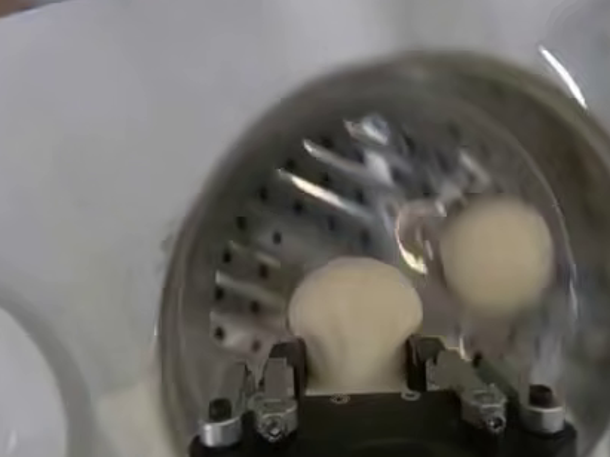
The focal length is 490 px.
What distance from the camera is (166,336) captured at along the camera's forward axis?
10.13 inches

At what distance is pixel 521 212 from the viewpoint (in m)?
0.316

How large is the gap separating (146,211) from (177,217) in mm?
28

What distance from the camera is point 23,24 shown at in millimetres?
412

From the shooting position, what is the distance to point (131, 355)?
1.509 feet

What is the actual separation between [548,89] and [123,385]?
42.5cm

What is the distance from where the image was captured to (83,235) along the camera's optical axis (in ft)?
1.447

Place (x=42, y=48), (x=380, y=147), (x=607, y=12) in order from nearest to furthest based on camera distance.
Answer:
(x=380, y=147) → (x=42, y=48) → (x=607, y=12)

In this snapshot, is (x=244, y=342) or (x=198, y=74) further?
(x=198, y=74)

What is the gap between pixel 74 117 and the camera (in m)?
0.429

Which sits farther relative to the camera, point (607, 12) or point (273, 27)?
point (607, 12)

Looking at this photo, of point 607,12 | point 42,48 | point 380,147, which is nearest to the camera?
point 380,147

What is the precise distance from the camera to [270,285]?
0.316m

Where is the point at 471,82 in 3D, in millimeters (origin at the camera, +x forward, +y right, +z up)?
(281, 97, 85)

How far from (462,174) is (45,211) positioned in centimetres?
34.7

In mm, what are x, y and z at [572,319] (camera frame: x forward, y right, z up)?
(327, 186, -63)

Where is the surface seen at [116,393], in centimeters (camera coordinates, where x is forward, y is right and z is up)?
(46.0, -17.5, -15.4)

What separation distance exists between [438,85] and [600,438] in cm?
23.2

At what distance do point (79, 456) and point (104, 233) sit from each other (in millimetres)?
208

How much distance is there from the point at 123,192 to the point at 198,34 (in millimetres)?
155

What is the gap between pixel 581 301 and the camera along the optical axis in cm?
32.4

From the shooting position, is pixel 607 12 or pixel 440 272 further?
pixel 607 12

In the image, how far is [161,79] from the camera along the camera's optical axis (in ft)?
1.443
